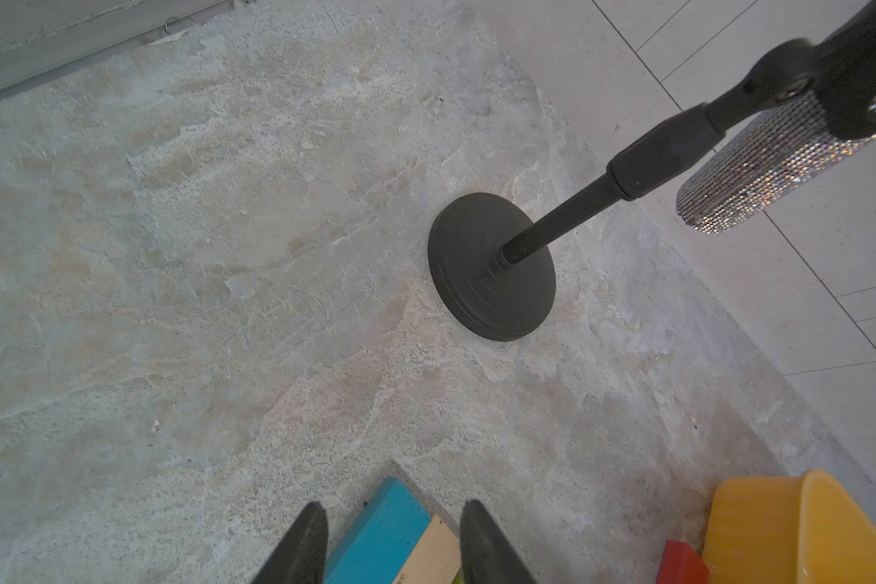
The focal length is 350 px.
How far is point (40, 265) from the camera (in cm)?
16.6
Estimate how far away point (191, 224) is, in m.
0.20
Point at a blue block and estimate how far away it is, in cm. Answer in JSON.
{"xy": [369, 556], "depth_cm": 17.7}
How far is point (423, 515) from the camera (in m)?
0.19
